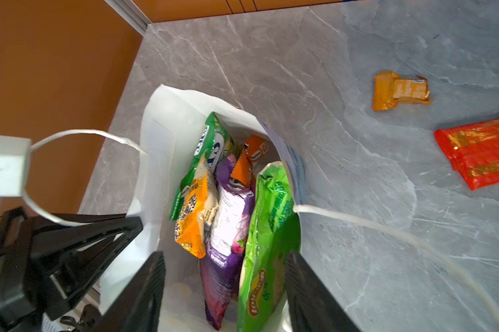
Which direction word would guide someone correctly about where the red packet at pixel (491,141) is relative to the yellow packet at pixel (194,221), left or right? right
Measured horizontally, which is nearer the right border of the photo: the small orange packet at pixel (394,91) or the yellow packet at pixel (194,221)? the small orange packet
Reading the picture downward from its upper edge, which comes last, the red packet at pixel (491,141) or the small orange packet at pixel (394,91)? the red packet
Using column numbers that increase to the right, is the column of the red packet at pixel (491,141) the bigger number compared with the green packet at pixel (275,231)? yes
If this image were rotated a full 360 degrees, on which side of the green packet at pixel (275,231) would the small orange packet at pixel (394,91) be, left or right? right
